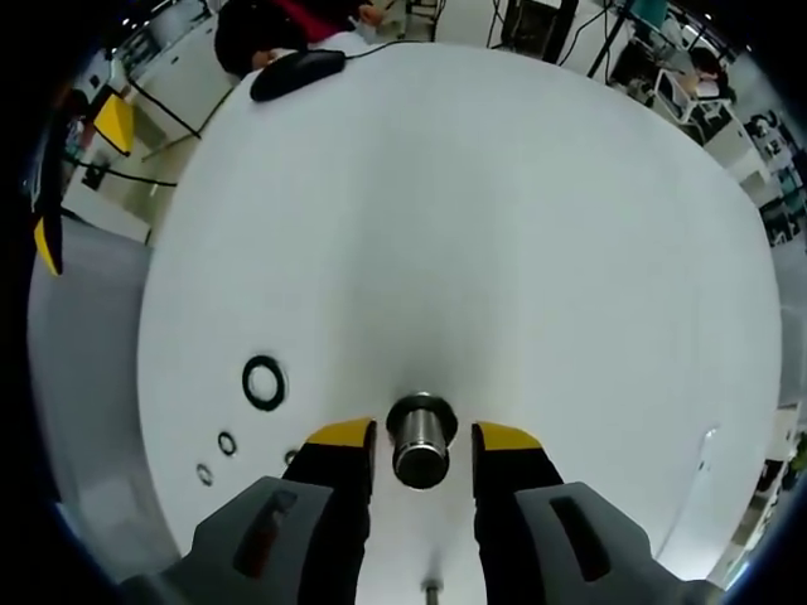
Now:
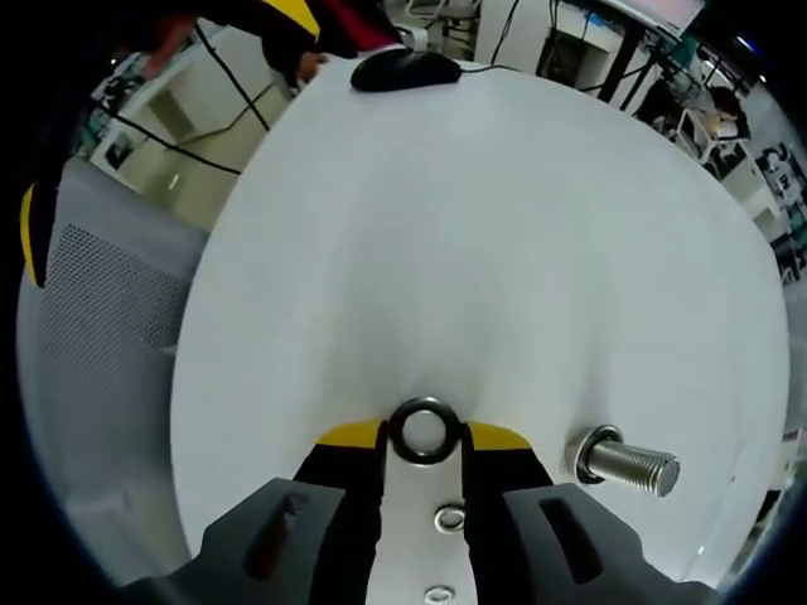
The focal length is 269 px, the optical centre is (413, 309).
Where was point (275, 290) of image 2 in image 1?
[191, 286]
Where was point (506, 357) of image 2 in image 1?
[338, 322]
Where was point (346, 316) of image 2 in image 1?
[228, 300]
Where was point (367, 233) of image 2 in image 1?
[244, 232]
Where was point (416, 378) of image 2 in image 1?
[270, 343]
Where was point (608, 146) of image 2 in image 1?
[507, 97]
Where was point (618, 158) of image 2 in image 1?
[519, 106]
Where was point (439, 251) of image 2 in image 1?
[290, 237]
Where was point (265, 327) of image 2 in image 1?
[186, 314]
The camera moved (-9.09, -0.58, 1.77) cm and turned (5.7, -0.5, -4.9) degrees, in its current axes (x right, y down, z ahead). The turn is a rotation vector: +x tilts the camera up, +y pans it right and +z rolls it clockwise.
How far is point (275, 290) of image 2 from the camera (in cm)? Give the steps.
Match in image 1: (191, 286)
Lens distortion: too large to triangulate
Depth ≈ 14.3 cm
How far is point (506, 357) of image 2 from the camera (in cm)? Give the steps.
Match in image 1: (338, 322)
Lens distortion: small
Corrected for the turn = (338, 322) rotated by (-5.7, 0.5, 4.9) degrees = (338, 343)
Shift in x = 338 − 506 = -168 px
Pixels from centre = 338 − 413 = -75 px
Depth = (focal length × move right − pixels from centre × move ahead) ÷ shift = (269 × (-9.09) − (-75) × 1.77) ÷ (-168) = (-2445.21 − (-132.75)) ÷ (-168) = -2312.46 ÷ (-168) = 13.8 cm
